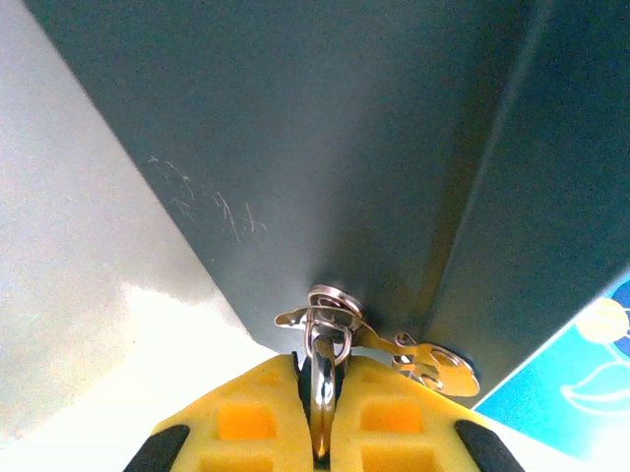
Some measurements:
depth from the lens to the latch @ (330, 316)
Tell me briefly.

From the lens, the latch @ (330, 316) is about 83 mm away.

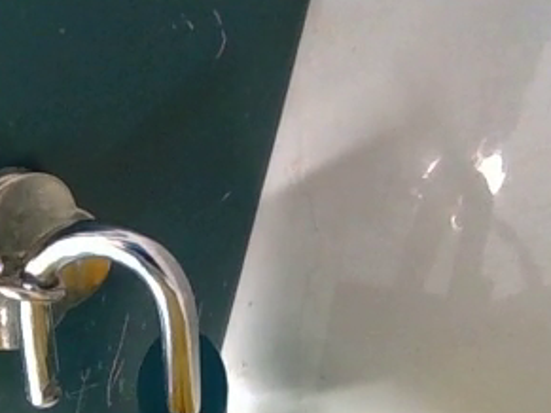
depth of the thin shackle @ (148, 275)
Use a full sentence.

From the lens, the thin shackle @ (148, 275) is about 77 mm away.

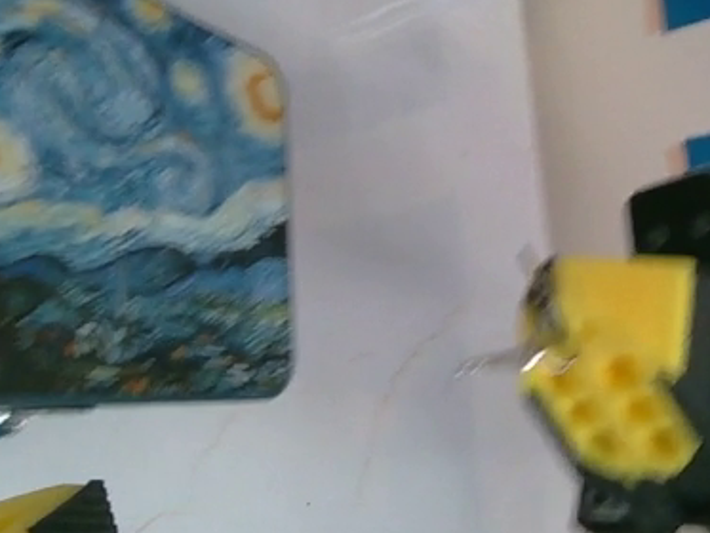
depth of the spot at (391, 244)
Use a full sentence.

From the lens, the spot at (391, 244) is about 477 mm away.

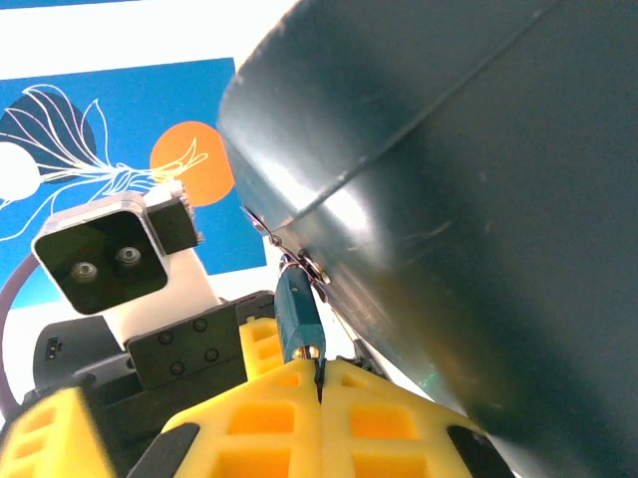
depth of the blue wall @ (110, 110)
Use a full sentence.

From the lens, the blue wall @ (110, 110) is about 712 mm away.

